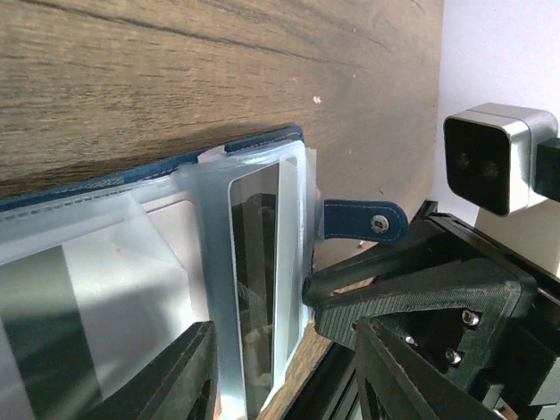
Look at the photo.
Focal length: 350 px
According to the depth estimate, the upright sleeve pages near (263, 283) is 12.7 cm from the camera.
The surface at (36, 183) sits 7.3 cm from the camera.
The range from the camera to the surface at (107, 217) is 7.7 cm.
